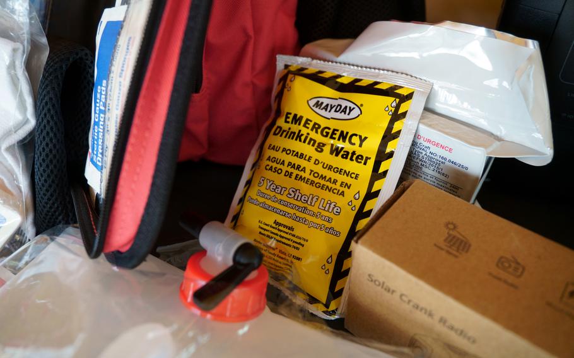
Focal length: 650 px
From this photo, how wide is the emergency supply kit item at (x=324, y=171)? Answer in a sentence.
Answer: I'd put it at 3.8 in.
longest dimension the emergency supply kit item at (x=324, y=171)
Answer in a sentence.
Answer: I'd say 6.1 in.
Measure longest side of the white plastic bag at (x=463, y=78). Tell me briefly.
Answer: Around 6.3 in, longest side.
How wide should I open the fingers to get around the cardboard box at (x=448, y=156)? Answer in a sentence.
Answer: It's about 2.1 in across.
